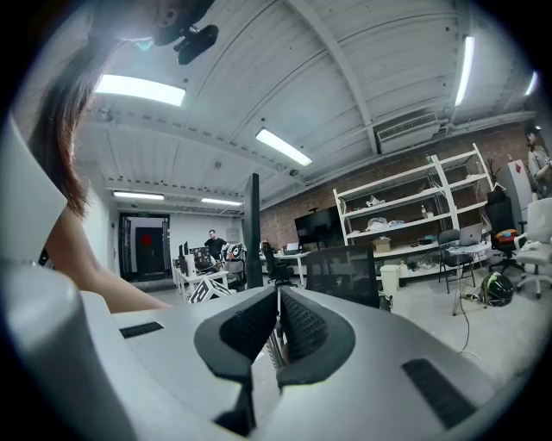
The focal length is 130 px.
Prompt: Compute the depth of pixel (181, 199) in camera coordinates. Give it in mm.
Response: Estimated at 3874 millimeters.

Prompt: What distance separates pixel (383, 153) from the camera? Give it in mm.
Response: Pixel (383, 153) sits about 2366 millimeters away.

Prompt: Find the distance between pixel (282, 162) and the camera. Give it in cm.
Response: 303.1 centimeters from the camera.

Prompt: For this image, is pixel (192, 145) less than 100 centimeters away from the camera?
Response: no

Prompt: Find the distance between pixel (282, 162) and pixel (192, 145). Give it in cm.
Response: I'd say 199.7 centimeters.

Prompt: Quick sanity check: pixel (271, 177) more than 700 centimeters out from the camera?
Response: no

